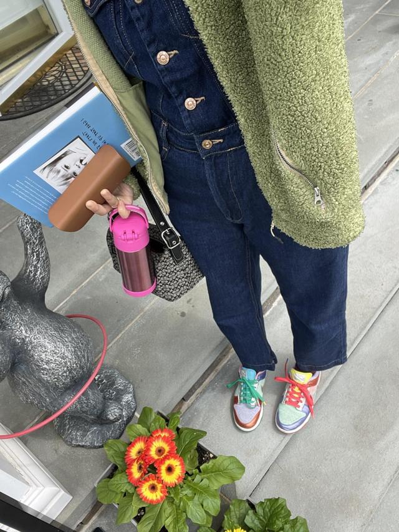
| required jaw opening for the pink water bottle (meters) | 0.07 |
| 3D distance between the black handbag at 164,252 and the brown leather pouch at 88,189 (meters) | 0.25 |
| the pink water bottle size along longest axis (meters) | 0.19 |
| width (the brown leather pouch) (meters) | 0.07 |
